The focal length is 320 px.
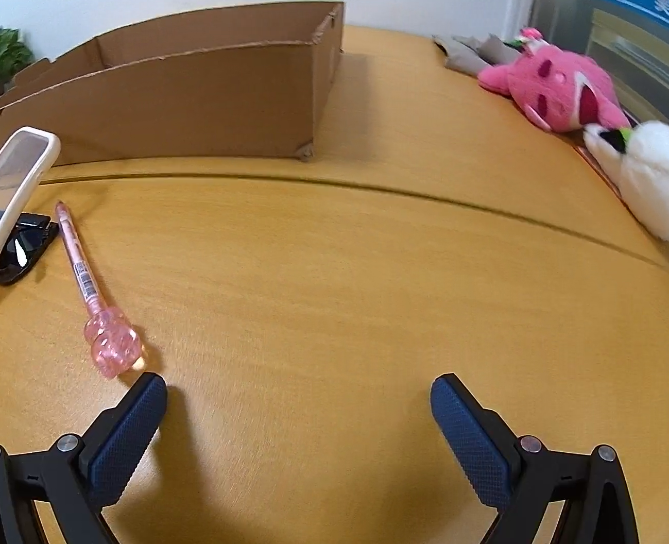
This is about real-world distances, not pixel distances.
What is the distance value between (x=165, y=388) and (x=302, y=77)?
16.3 centimetres

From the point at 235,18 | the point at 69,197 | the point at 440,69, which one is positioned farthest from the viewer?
the point at 440,69

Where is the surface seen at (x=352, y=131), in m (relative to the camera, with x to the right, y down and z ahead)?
(0.016, -0.109, 0.229)

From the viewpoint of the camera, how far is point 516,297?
0.480 feet

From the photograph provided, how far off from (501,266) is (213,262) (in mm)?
151

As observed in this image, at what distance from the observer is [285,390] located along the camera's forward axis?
0.362 ft

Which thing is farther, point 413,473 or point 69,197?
point 69,197

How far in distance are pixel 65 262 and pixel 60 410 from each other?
90 millimetres

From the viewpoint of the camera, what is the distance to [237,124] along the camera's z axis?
0.562 ft

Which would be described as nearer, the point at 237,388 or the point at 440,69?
the point at 237,388

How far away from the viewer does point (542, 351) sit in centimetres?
12.8

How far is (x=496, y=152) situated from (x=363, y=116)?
0.122 meters

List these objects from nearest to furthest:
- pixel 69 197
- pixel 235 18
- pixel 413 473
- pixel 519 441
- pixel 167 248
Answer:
pixel 519 441, pixel 413 473, pixel 167 248, pixel 69 197, pixel 235 18

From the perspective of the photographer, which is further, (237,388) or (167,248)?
(167,248)

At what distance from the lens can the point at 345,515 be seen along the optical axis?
8.4 centimetres

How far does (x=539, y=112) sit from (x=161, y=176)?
424mm

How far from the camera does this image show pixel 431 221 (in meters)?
0.173

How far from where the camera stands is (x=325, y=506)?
8.5 centimetres

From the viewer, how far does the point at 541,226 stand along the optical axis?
18.5 cm

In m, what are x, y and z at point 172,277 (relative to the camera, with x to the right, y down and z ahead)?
(-0.076, 0.002, 0.135)

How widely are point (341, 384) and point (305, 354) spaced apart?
0.018m

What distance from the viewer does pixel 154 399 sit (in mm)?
89

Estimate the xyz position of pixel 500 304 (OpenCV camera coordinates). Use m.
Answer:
(0.084, 0.015, 0.142)
